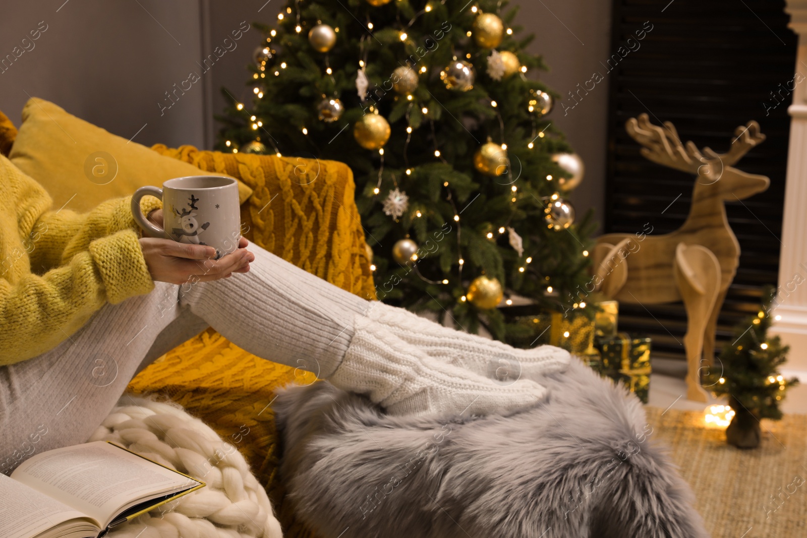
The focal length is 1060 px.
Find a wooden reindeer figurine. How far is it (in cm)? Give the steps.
Position in the image: (690, 244)
Edge pixels: (688, 397), (697, 150)
Apparent size = sqrt((697 - 688)**2 + (397 - 150)**2) = 247 px
Physical size ~ 51.7 cm
Distance = focal length * physical size / apparent size = 1060 * 51.7 / 247 = 221.9 cm
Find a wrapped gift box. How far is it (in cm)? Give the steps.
Position in the image: (626, 361)
Edge pixels: (607, 336), (648, 394)
Apparent size = sqrt((648 - 607)**2 + (394 - 336)**2) = 71 px
Physical size ~ 14.4 cm
Distance = focal length * physical size / apparent size = 1060 * 14.4 / 71 = 215.0 cm
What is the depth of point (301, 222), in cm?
168.0
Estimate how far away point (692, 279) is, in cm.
217.6
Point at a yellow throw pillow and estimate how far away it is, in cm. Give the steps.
Position in the image: (89, 158)
Edge pixels: (14, 141), (248, 197)
Apparent size = sqrt((248 - 14)**2 + (197 - 141)**2) = 241 px
Physical size ~ 34.7 cm
Distance = focal length * physical size / apparent size = 1060 * 34.7 / 241 = 152.6 cm
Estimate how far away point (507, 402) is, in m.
1.281
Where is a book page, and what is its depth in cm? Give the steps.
Position in the image: (97, 478)
Edge pixels: (13, 473), (197, 483)
Apparent size = sqrt((197 - 13)**2 + (483 - 473)**2) = 184 px
Physical size ~ 19.4 cm
Distance = focal length * physical size / apparent size = 1060 * 19.4 / 184 = 111.8 cm
